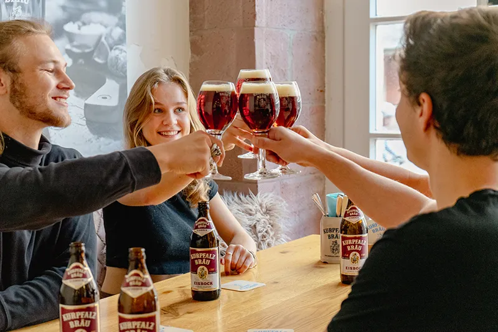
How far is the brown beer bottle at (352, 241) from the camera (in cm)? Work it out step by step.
Endpoints: (348, 198), (348, 284)
Real span ≈ 24.3 cm
Span in the image = 284 - 198 = 86 px
Focal length ≈ 620 px
Distance = focal length × real span / span in the image = 620 × 24.3 / 86 = 175.2 cm
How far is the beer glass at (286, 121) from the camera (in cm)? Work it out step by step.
Endpoints: (288, 81), (285, 174)
Real span ≈ 24.0 cm
Span in the image = √((288 - 285)² + (174 - 81)²) = 93 px
Distance = focal length × real span / span in the image = 620 × 24.0 / 93 = 160.0 cm
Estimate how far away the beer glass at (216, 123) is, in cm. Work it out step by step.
Endpoints: (217, 80), (217, 179)
Real span ≈ 23.4 cm
Span in the image = 179 - 80 = 99 px
Distance = focal length × real span / span in the image = 620 × 23.4 / 99 = 146.5 cm
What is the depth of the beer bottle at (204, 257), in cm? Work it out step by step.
Endpoints: (203, 201), (206, 301)
Real span ≈ 25.6 cm
Span in the image = √((206 - 203)² + (301 - 201)²) = 100 px
Distance = focal length × real span / span in the image = 620 × 25.6 / 100 = 158.7 cm
